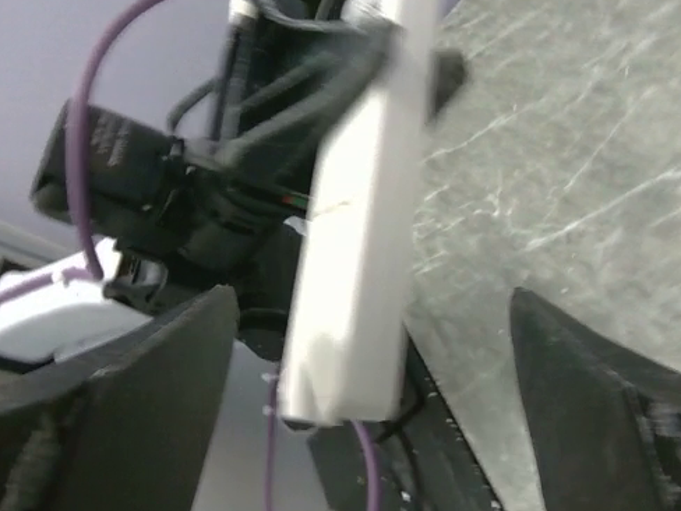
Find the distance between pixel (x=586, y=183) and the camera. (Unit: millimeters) 385 mm
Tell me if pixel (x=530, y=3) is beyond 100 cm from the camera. Nope
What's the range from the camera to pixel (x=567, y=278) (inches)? 14.5 in
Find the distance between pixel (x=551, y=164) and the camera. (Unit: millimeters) 414 mm
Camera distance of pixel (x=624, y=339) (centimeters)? 32.4 cm
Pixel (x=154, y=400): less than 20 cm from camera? Yep
